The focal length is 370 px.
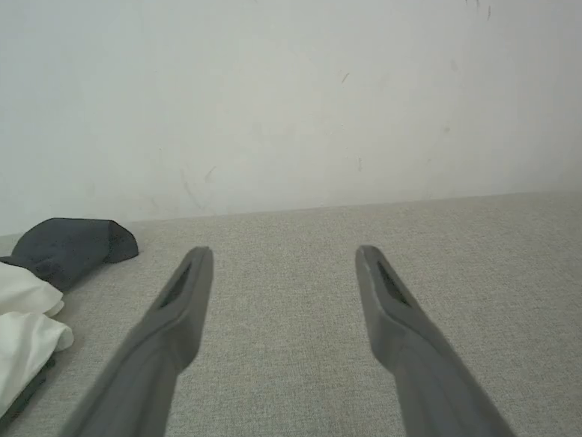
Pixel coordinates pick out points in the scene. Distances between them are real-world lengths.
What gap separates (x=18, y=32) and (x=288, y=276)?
16.95 inches

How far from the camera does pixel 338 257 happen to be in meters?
0.344

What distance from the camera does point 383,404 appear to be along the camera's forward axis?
221 millimetres

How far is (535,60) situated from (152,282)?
547mm

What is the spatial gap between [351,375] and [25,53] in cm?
50.9

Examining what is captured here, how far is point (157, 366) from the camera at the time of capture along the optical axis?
0.231ft

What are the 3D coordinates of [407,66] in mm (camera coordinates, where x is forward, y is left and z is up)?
(474, -152, 199)

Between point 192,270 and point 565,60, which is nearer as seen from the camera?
point 192,270

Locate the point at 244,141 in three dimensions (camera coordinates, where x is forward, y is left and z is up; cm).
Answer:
(52.1, 6.7, 10.9)

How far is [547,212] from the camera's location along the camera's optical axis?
0.403 metres

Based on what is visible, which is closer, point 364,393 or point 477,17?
point 364,393

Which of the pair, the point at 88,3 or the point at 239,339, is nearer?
the point at 239,339

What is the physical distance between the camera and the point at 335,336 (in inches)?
10.36

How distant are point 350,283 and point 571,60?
46.2 cm

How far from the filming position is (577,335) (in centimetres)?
25.4

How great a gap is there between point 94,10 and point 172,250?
0.297 m

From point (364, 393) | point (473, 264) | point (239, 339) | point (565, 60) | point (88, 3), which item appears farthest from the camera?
point (565, 60)

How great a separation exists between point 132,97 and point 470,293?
1.474 feet

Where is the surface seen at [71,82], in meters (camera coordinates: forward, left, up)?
(0.460, 0.278, 0.171)

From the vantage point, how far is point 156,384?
69 millimetres

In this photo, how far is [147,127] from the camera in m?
0.501

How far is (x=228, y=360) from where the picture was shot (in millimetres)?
253

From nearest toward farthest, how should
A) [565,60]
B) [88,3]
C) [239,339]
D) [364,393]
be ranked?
[364,393], [239,339], [88,3], [565,60]
